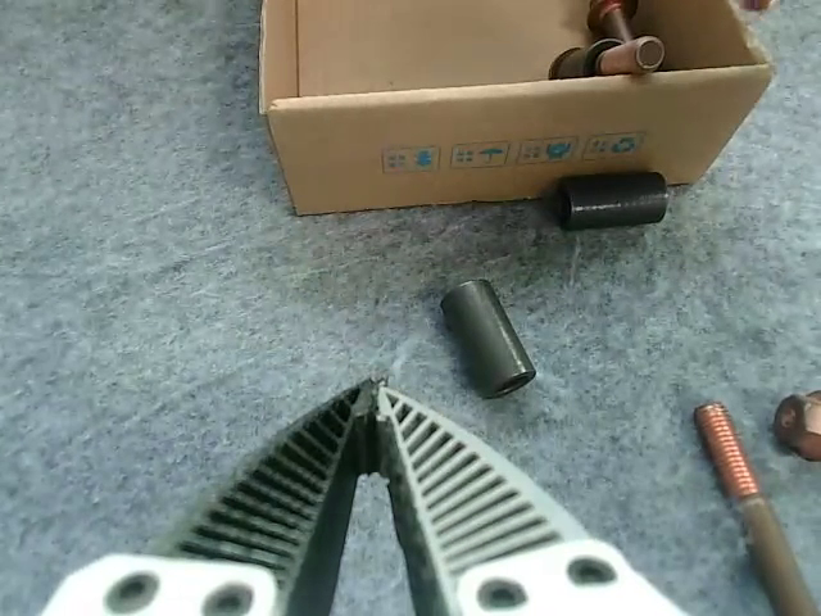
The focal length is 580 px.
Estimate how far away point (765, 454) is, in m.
0.169
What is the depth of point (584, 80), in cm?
16.8
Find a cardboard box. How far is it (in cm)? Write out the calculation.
Position in the image: (398, 103)
Opposite edges: (261, 107), (752, 107)
Size in pixels = 752 - 261 = 491 px
True size ≈ 15.0 cm
Depth = focal length * true size / size in pixels = 580 * 15.0 / 491 = 17.7 cm
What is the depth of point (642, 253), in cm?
20.1
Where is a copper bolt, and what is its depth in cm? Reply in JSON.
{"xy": [767, 544], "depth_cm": 15.1}
